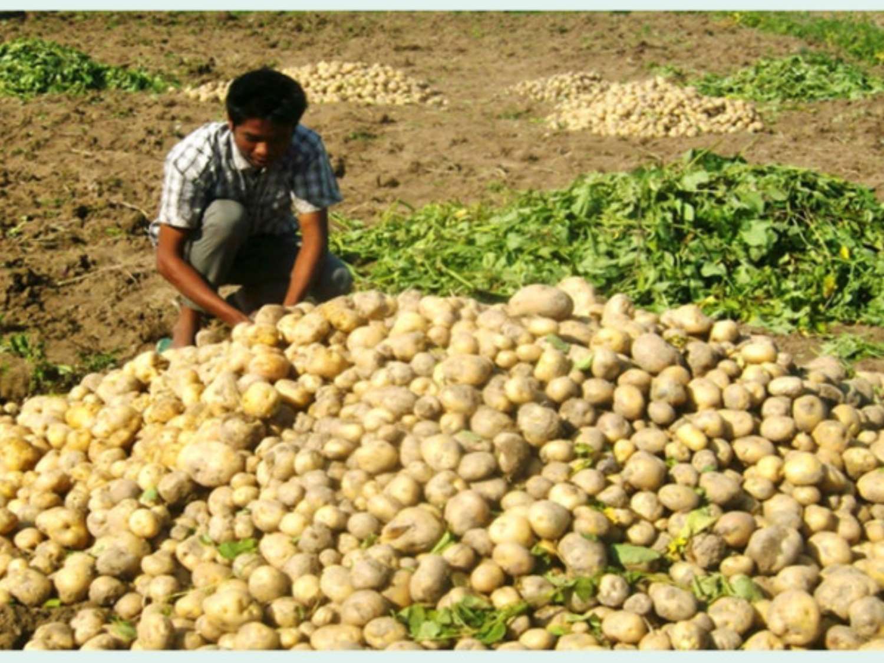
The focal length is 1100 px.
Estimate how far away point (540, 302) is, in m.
3.871
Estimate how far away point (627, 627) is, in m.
2.924
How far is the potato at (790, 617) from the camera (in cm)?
293.2
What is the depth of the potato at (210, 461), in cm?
343.6
